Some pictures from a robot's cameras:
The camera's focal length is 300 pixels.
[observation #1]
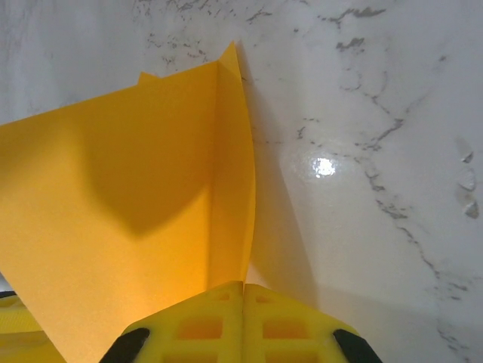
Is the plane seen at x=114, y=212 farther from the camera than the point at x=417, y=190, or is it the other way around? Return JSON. {"result": "plane seen at x=114, y=212"}
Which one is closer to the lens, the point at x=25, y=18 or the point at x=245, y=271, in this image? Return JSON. {"result": "point at x=245, y=271"}
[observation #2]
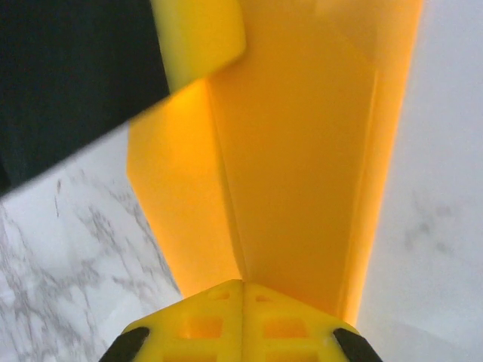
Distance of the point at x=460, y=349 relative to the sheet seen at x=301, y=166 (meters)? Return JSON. {"result_m": 0.054}
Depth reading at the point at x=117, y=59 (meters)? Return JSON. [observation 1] {"result_m": 0.165}
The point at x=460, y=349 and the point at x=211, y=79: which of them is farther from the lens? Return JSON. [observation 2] {"result": "point at x=211, y=79"}
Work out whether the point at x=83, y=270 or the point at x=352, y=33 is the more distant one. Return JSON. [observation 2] {"result": "point at x=83, y=270"}
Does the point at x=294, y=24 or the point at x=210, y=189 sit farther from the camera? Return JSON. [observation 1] {"result": "point at x=210, y=189"}
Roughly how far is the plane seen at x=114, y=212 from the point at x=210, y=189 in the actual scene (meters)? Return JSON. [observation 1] {"result_m": 0.033}
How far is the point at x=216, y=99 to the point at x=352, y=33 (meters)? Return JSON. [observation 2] {"result_m": 0.043}
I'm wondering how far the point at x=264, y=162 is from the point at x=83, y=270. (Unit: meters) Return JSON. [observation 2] {"result_m": 0.123}
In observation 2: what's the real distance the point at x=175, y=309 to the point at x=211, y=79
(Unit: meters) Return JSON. {"result_m": 0.068}
